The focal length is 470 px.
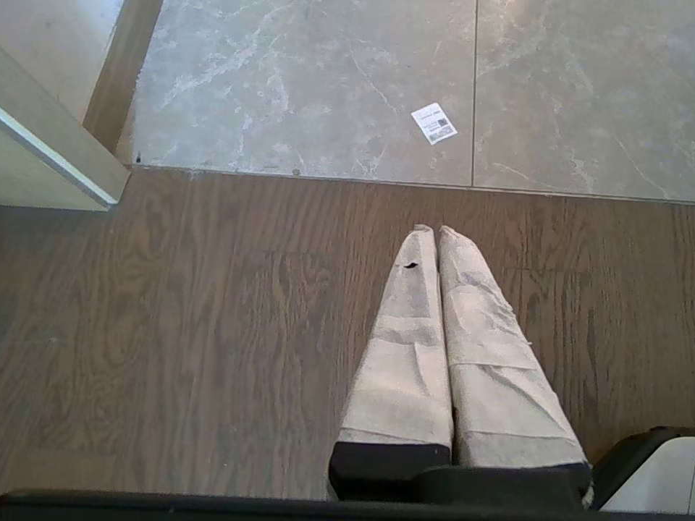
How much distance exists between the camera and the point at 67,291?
75.2cm

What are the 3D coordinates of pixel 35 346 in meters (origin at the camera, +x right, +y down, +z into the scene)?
(-0.454, 0.128, 0.728)

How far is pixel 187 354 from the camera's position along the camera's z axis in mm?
698

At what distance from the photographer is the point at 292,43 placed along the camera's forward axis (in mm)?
889

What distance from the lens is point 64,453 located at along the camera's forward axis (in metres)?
0.671

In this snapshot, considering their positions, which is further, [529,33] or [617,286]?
[529,33]

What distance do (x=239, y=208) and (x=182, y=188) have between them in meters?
0.104

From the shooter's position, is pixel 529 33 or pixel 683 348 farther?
pixel 529 33

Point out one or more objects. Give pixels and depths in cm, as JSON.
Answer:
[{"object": "wood floor", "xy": [145, 326], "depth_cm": 71.9}]

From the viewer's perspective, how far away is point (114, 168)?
30.01 inches

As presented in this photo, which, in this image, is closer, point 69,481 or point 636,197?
point 69,481

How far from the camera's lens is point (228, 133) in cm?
82.9

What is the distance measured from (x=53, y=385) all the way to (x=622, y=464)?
0.730m

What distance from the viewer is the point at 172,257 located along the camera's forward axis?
753 millimetres

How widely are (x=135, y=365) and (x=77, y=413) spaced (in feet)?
0.324

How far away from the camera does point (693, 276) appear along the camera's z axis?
662mm

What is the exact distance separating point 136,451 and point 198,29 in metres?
0.743

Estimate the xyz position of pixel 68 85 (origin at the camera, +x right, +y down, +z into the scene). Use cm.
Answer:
(-40.6, -25.6, 73.0)
